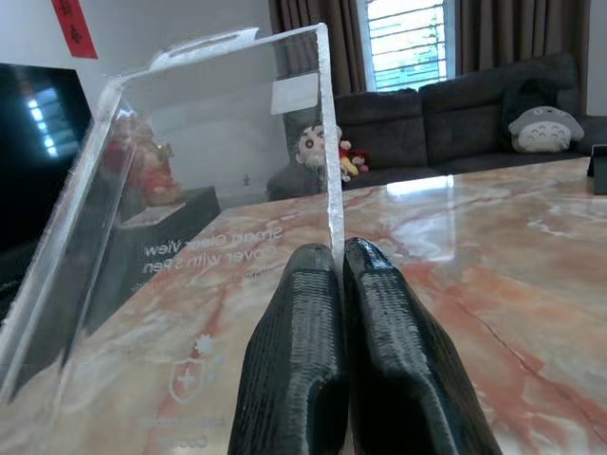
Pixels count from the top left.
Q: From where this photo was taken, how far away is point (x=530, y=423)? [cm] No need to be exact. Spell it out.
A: Twenty-two centimetres
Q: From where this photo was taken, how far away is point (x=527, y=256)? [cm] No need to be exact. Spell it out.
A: Forty-one centimetres
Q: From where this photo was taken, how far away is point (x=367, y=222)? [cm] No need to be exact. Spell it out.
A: Sixty centimetres
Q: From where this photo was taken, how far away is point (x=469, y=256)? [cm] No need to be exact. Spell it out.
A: Forty-three centimetres
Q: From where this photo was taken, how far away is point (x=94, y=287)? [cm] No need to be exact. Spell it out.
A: Fourteen centimetres
